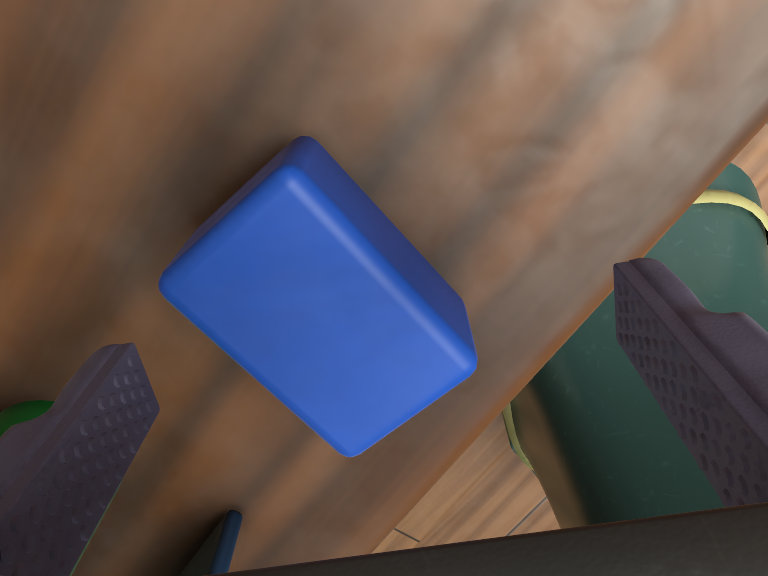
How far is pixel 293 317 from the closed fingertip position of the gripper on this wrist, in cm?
5.1

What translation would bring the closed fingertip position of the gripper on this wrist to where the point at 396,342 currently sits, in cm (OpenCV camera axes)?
(0.6, 0.5, 4.8)

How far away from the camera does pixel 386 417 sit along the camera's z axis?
0.21 m

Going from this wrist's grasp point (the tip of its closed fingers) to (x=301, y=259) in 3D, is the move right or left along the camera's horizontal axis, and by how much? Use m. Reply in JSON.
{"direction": "left", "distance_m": 0.022}

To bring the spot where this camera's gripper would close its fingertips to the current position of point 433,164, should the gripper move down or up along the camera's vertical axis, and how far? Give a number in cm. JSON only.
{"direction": "up", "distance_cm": 5.6}

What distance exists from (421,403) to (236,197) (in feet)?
0.29

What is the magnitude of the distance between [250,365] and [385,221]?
0.218 feet

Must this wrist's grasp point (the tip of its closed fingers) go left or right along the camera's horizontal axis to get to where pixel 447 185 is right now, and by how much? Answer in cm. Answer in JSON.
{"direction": "right", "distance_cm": 2.5}

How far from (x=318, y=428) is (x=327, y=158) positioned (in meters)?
0.09

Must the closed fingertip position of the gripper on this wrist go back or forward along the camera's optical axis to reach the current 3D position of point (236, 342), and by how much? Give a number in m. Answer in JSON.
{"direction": "forward", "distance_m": 0.048}

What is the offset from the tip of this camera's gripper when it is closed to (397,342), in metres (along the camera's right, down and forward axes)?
(0.006, 0.005, 0.048)

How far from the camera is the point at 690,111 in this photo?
0.720 feet

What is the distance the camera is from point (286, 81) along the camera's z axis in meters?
0.22

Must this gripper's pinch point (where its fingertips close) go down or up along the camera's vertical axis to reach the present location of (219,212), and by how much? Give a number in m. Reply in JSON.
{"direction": "up", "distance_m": 0.037}

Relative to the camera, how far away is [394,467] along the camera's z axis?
28.4 cm

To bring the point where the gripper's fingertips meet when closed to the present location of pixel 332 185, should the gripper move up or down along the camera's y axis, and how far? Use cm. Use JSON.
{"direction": "up", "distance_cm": 4.3}

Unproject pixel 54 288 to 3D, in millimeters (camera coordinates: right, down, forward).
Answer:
(-126, 0, 248)

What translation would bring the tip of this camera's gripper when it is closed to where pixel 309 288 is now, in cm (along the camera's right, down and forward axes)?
(-2.0, -1.2, 4.0)

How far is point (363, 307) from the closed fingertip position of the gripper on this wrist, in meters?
0.04

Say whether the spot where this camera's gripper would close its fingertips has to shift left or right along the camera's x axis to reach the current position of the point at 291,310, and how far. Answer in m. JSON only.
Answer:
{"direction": "left", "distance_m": 0.026}
